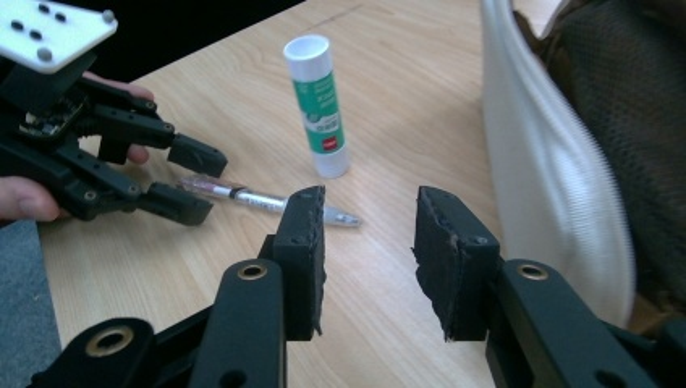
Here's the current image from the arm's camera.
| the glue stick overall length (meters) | 0.096 |
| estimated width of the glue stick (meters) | 0.024 |
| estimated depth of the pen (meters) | 0.242 |
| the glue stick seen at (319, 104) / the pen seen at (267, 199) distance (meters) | 0.077 |
